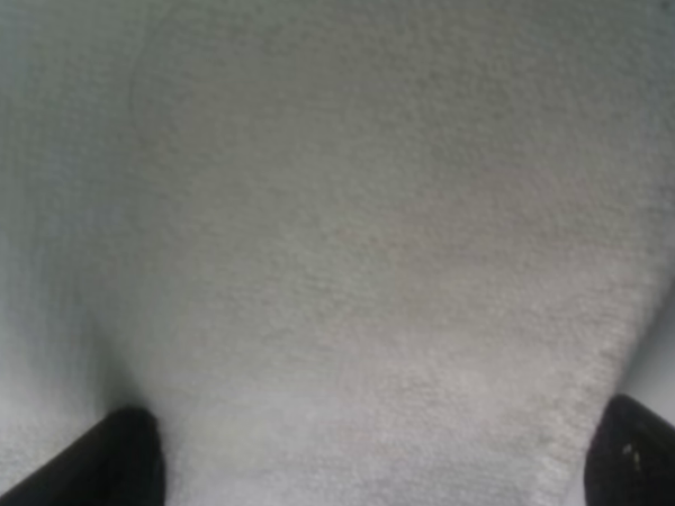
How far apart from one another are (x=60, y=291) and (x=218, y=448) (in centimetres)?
4.1

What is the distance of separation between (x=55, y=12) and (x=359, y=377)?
0.073 metres

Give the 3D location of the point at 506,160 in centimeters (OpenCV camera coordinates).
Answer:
(2.5, -1.4, 10.3)

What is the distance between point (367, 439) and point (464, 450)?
1.9 centimetres

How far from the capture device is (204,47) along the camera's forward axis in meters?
0.092

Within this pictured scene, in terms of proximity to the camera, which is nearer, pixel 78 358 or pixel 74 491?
pixel 74 491

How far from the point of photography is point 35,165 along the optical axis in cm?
9.8

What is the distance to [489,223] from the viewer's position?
10.8cm

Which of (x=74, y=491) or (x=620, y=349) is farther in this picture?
(x=620, y=349)

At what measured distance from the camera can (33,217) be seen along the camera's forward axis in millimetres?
102

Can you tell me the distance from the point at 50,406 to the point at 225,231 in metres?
0.046

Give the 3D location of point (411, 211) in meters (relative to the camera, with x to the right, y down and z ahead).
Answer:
(0.011, -0.006, 0.106)

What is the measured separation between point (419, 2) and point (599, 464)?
0.076 metres

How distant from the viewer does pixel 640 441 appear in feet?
0.314

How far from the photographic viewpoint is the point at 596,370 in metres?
0.124

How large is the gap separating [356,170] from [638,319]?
2.24 inches

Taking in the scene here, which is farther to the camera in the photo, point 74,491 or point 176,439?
point 176,439

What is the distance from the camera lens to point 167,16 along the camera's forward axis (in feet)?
0.295

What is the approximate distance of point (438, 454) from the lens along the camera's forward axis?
0.131m

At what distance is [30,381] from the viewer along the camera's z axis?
0.380ft

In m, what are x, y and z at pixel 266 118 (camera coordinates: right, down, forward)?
(-0.010, -0.019, 0.097)
